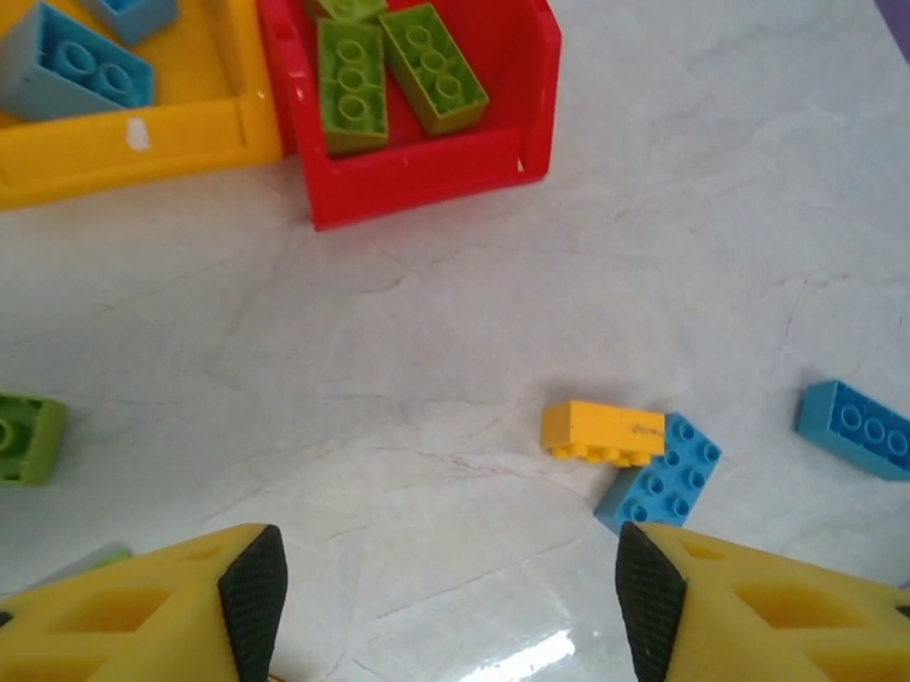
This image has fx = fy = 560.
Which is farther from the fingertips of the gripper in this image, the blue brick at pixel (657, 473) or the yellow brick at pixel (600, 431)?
The blue brick
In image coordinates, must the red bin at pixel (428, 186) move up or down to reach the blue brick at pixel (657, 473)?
Down
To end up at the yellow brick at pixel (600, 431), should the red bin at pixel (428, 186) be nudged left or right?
Right
